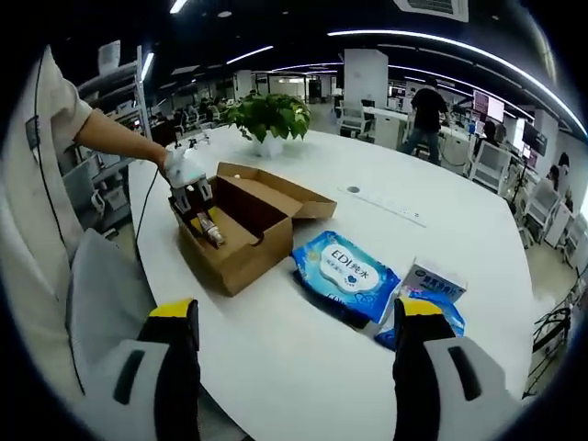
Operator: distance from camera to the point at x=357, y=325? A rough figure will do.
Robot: ~26 cm
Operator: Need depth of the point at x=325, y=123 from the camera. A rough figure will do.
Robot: ~475 cm
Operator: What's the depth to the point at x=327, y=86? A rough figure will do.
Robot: ~504 cm
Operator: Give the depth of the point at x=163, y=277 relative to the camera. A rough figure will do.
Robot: ~33 cm
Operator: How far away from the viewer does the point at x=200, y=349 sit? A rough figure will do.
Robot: ~22 cm
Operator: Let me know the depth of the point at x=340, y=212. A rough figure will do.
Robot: ~49 cm
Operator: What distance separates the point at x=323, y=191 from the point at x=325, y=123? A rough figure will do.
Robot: ~489 cm
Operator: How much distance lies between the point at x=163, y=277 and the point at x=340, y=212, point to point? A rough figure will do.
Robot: ~45 cm
